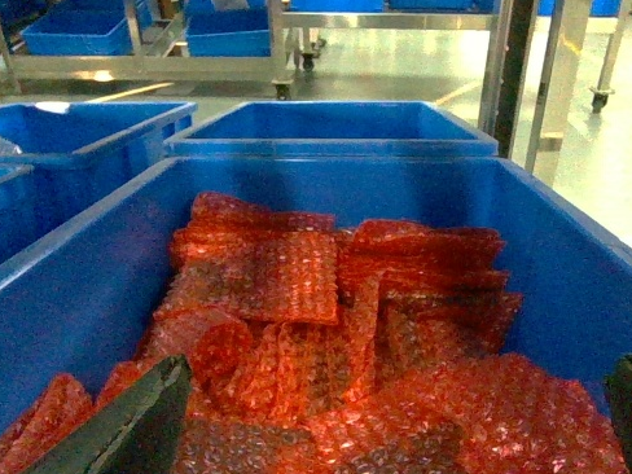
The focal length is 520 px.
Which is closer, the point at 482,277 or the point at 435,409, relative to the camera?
the point at 435,409

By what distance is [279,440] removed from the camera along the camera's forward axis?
261 millimetres

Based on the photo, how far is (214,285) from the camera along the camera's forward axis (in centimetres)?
41.7

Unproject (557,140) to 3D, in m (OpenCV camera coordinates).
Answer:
(0.366, -0.146, 0.771)

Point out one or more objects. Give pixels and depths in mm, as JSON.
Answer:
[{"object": "tall steel post", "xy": [514, 22], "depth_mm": 719}]

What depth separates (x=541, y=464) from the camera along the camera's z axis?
0.225 meters

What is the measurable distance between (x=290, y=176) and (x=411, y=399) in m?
0.308

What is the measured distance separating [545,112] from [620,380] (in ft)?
2.442

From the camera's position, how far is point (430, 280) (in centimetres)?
43.3

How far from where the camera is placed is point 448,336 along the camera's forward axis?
395 millimetres

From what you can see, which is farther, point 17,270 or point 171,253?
point 171,253

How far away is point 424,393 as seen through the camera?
10.84 inches

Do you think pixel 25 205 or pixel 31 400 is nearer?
pixel 31 400

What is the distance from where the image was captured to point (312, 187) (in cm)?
53.6

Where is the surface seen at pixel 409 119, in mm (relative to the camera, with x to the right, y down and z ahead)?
(176, -219, 970)

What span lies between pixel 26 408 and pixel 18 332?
0.128ft

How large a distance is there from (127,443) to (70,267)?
0.887 feet

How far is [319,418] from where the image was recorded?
27.7 centimetres
